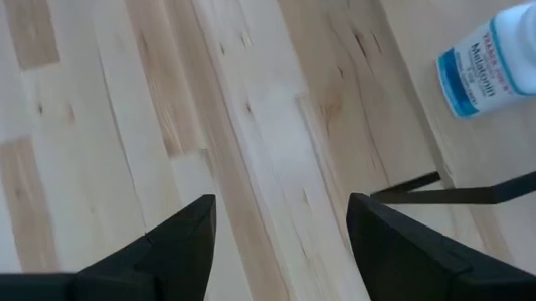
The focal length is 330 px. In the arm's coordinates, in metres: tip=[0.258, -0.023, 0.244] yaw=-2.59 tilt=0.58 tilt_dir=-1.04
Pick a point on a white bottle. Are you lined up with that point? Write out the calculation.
White bottle: pixel (507, 64)
Spot straight below the gripper: (256, 220)
Gap right in the picture ~ 0.130 m
Gap up in the picture ~ 0.081 m
Picture right, in the arm's axes = (cos(yaw), sin(yaw)) = (cos(-2.59), sin(-2.59)) = (-0.852, -0.524)
Picture up, in the arm's axes = (-sin(yaw), cos(yaw)) = (0.524, -0.852)
Move = gap right * picture right + gap up * picture up = 0.130 * (-0.852, -0.524) + 0.081 * (0.524, -0.852) = (-0.068, -0.137) m
Goal = tip + move = (0.258, -0.023) + (-0.068, -0.137) = (0.190, -0.160) m
Length of the move = sqrt((-0.068)**2 + (-0.137)**2) = 0.153 m
Lined up (within 0.02 m)? 0.153 >= 0.02, so no
